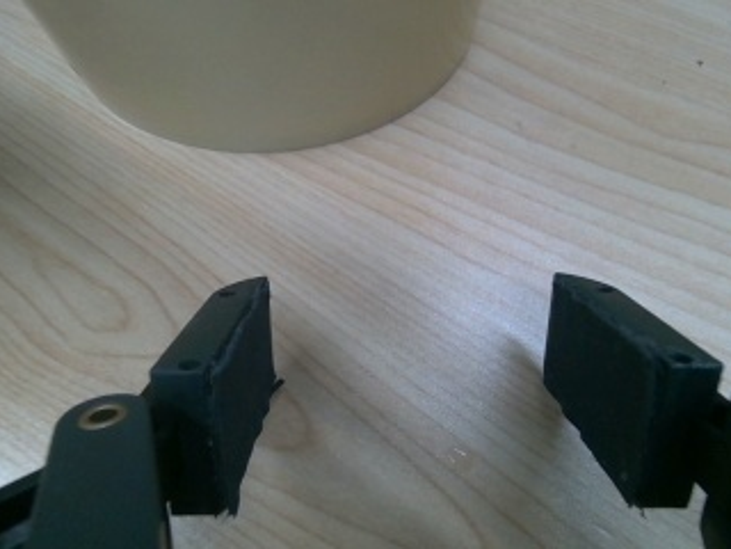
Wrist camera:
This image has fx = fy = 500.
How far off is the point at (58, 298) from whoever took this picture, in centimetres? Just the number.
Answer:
11.7
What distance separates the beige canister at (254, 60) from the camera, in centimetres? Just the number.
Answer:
11.0
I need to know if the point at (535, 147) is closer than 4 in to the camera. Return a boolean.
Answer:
false
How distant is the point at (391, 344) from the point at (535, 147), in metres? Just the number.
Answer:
0.072
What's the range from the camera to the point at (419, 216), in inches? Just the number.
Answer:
5.1
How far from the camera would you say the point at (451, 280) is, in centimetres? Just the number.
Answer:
12.0
